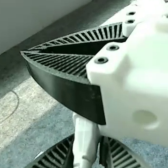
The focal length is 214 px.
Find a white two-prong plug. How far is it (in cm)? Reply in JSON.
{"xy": [84, 150], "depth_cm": 10.8}
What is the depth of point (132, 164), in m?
0.095
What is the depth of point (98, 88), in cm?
9.7
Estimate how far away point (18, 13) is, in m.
0.603
